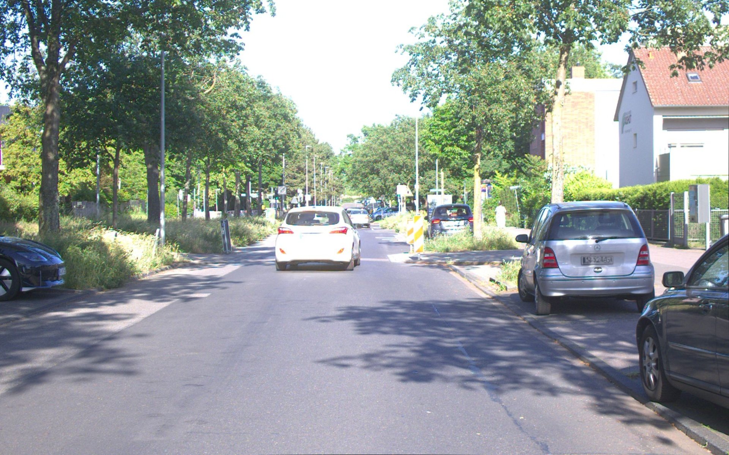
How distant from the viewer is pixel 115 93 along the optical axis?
41.4 meters

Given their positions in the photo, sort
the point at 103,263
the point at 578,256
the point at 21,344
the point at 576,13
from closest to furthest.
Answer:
the point at 21,344, the point at 578,256, the point at 576,13, the point at 103,263

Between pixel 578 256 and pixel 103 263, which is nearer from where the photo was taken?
pixel 578 256

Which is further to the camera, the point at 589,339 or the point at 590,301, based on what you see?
the point at 590,301

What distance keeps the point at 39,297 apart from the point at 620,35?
475 inches

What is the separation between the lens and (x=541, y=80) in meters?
41.9

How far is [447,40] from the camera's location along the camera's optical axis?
41879 millimetres

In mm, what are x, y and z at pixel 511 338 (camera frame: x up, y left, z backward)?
(-1373, -1785, -15558)

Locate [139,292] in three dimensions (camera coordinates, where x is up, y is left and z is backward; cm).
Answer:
(-121, 388, -2269)

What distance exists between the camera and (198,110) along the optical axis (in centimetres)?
4056

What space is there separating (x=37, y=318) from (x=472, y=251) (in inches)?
864

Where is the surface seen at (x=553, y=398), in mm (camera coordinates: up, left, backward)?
(-1423, -1560, -10602)

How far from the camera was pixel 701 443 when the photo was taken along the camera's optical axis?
29.1ft

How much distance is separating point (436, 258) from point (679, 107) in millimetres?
29570

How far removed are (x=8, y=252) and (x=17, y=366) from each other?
8.54m

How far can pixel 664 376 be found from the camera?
10098 mm

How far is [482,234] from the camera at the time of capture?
42597 mm

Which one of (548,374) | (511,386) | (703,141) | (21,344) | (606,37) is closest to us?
(511,386)

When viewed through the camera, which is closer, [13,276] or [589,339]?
[589,339]

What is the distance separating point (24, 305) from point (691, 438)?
1337cm

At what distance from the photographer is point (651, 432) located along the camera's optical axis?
9.21 meters

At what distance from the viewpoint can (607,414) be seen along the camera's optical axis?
9902 mm

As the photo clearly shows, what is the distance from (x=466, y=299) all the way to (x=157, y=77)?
22.3 metres
